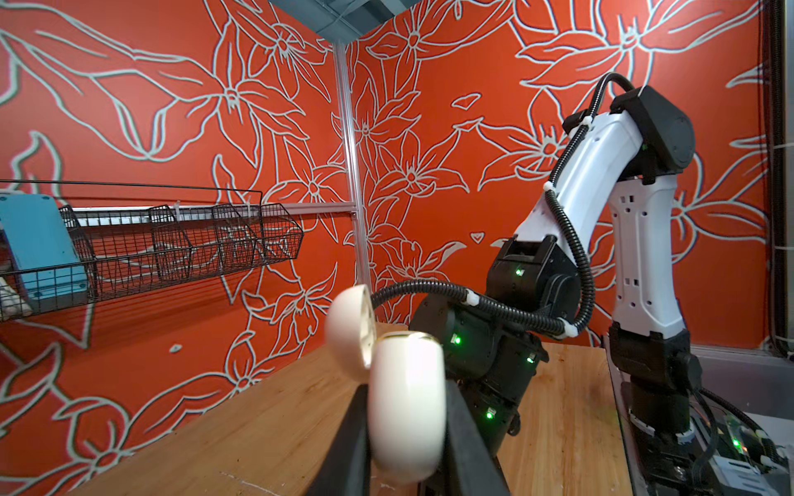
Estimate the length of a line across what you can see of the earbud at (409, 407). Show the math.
Real span ≈ 2.0 cm
Edge pixels: (367, 407), (445, 407)
Apparent span = 445 - 367 = 78 px
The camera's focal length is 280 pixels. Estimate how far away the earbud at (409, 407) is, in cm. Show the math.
Depth = focal length * real span / apparent span = 280 * 2.0 / 78 = 7.2 cm
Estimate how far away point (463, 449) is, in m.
0.067
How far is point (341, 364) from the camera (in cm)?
9.2
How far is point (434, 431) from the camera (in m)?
0.068
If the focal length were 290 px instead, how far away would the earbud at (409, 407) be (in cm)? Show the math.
Depth = focal length * real span / apparent span = 290 * 2.0 / 78 = 7.4 cm
